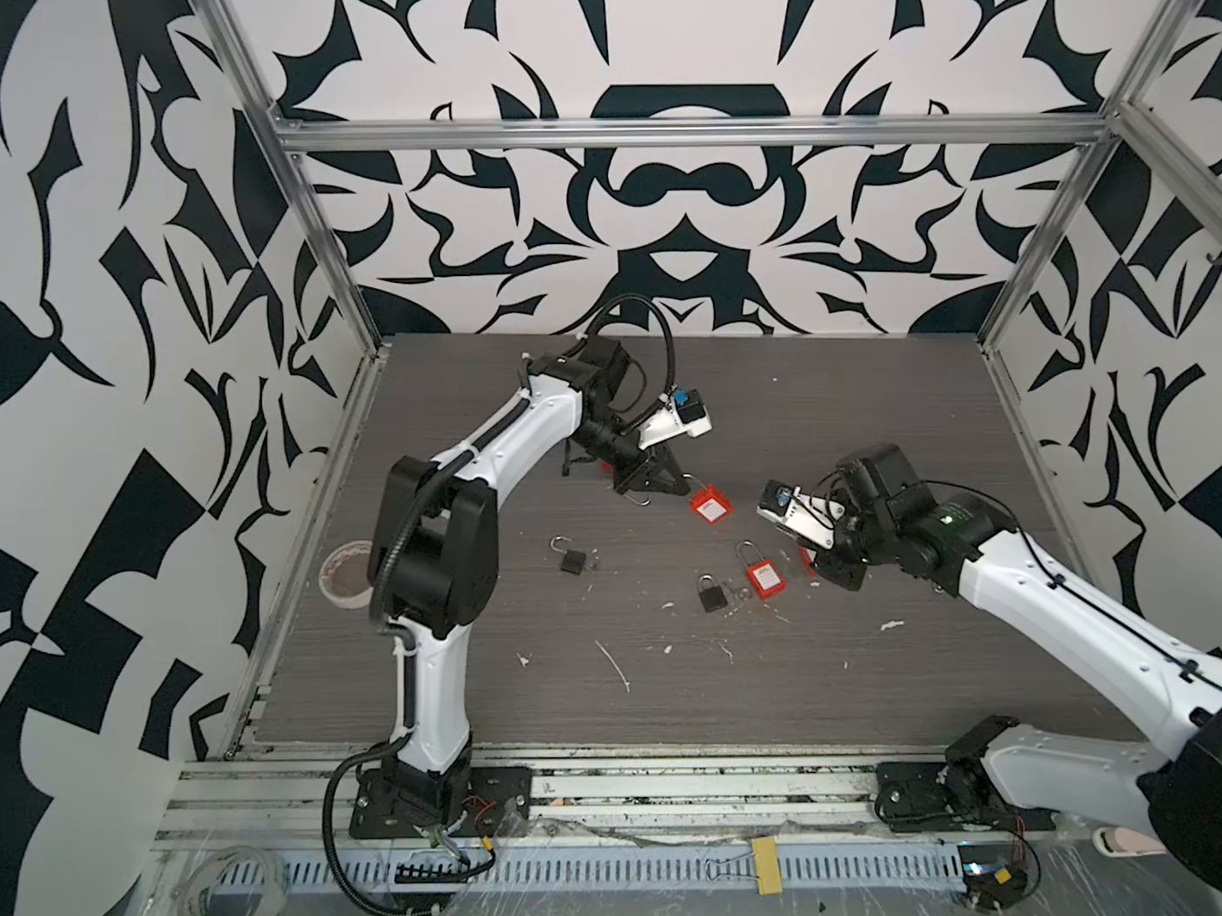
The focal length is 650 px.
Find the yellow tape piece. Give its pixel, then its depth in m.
(770, 881), 0.696 m
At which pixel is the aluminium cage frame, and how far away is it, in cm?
(1107, 125), 93.9 cm
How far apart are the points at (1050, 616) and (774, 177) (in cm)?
76.7
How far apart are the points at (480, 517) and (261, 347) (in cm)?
66.4
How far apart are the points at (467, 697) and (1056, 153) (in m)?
1.161
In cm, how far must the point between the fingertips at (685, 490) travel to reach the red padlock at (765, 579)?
18.3
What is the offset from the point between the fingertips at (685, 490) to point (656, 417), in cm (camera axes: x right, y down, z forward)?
-3.8, -9.8, -7.0
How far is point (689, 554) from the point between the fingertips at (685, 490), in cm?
14.6
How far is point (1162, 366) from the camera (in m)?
0.871
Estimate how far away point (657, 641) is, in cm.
88.1
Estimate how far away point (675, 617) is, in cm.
90.3
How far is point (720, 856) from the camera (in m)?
0.720
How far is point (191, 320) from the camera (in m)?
0.812
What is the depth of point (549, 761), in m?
0.787
